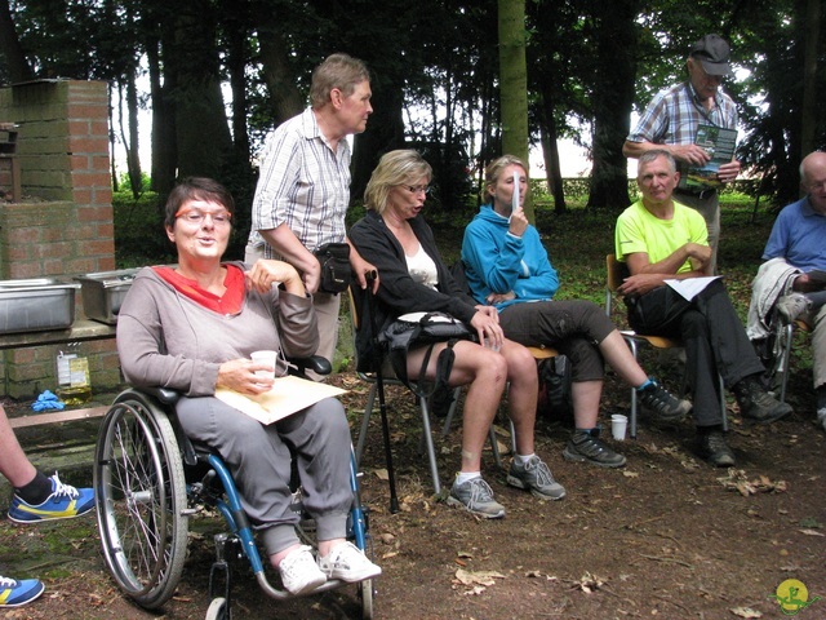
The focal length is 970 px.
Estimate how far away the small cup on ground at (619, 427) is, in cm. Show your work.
Endpoints: (619, 413), (619, 441)
Actual span ~ 14.5 cm
Span in pixels = 441 - 413 = 28 px
Distance = focal length * actual span / span in pixels = 970 * 14.5 / 28 = 502.3 cm
